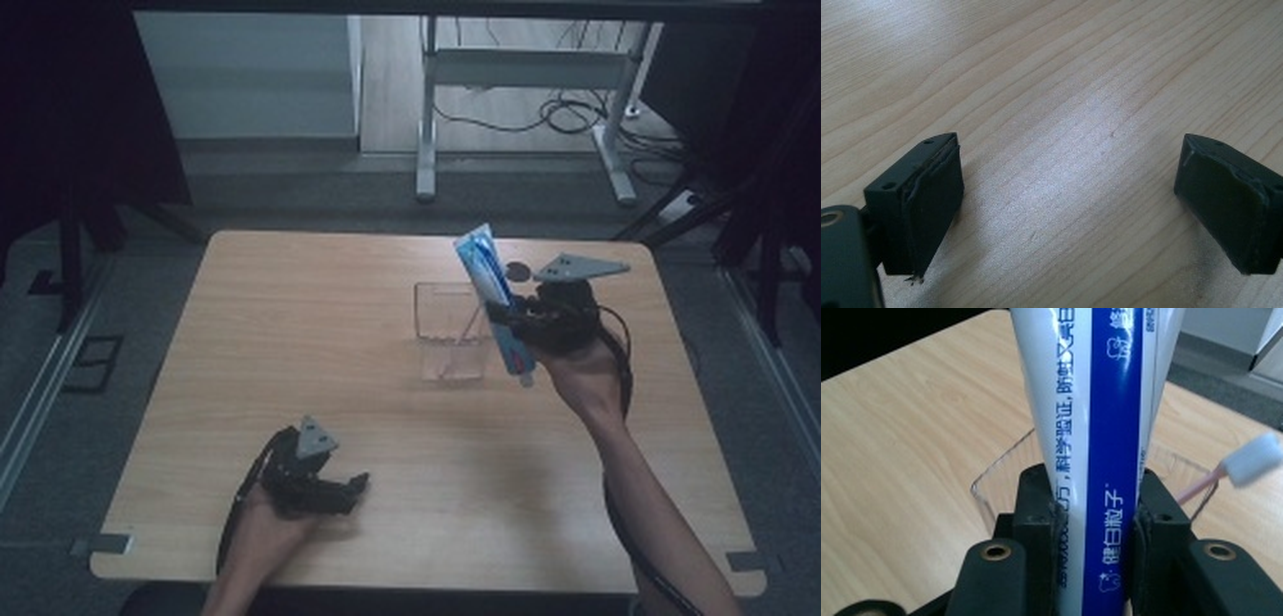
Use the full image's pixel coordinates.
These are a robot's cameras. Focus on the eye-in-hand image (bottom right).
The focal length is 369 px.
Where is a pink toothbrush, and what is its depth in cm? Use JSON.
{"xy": [1243, 464], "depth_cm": 17.5}
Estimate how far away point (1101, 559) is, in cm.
8.3
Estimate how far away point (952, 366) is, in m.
0.497
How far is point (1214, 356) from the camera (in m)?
1.556
